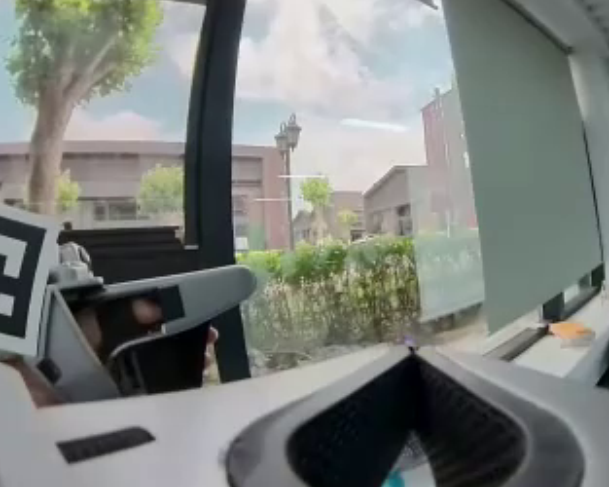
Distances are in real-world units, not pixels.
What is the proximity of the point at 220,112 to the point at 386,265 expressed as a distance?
648 millimetres

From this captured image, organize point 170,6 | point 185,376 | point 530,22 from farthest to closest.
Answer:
1. point 530,22
2. point 170,6
3. point 185,376

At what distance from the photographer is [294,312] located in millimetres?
836

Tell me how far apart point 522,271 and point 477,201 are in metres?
0.436

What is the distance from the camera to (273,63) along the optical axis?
0.794 m

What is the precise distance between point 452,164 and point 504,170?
32.8cm

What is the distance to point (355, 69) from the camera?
0.866 meters

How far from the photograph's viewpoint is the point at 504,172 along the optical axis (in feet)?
3.475

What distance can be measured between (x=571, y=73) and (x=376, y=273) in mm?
2429

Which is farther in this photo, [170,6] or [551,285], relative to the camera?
[551,285]

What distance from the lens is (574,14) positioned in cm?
115.3

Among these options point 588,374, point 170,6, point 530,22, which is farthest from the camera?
point 530,22

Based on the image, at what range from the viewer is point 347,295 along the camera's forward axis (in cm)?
87.5

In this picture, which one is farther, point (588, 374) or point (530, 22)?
point (530, 22)

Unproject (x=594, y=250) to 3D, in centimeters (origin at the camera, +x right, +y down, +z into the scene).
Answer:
(201.9, 11.3, 142.6)

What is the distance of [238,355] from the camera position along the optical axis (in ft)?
2.450

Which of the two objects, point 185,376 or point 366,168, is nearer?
point 185,376

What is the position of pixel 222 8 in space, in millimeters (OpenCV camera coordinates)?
(-289, -661, 746)

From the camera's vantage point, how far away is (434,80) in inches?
37.90

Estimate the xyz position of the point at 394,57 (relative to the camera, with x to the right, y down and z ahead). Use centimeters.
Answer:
(28.4, -67.5, 90.7)

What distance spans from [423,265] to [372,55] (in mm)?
761

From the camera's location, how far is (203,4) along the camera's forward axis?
780mm

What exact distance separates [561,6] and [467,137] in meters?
1.665
